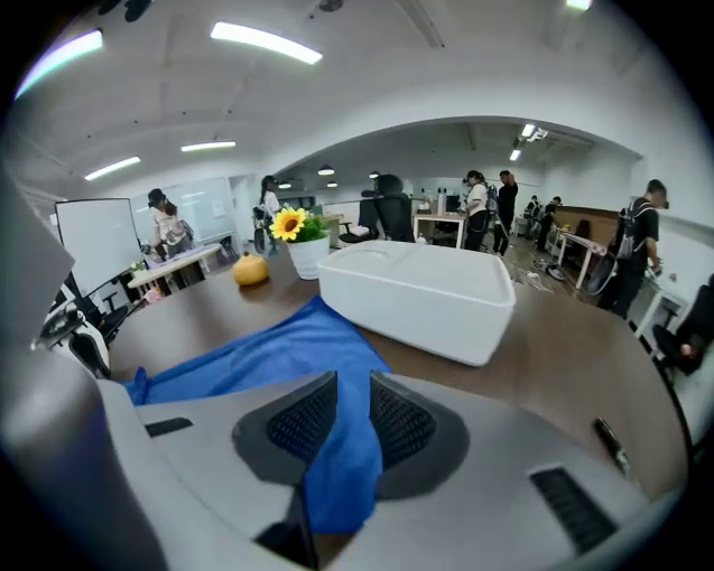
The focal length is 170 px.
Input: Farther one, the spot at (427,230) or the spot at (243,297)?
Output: The spot at (427,230)
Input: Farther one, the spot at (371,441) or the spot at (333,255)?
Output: The spot at (333,255)
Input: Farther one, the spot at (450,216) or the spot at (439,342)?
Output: The spot at (450,216)
